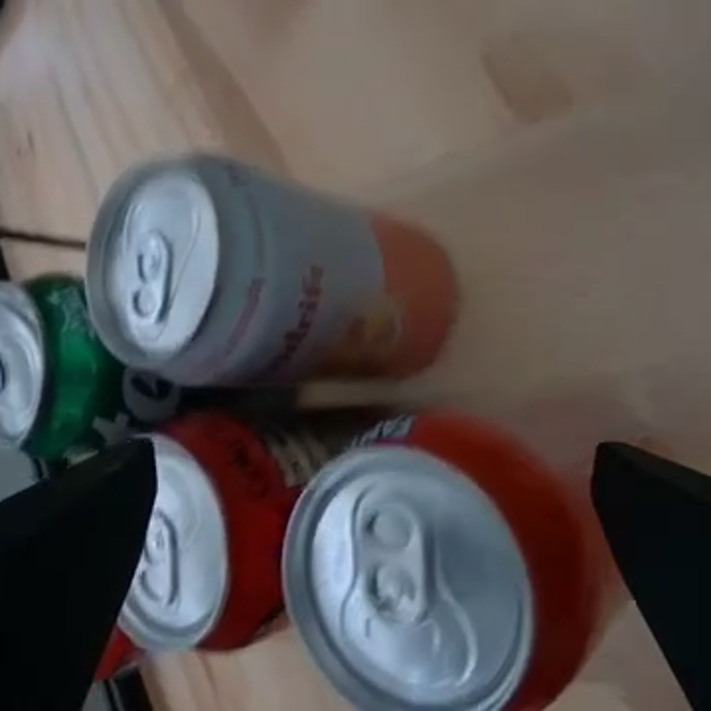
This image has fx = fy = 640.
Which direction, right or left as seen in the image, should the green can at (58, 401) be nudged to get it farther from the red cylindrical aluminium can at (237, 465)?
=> left
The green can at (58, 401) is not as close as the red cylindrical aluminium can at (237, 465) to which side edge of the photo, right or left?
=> right
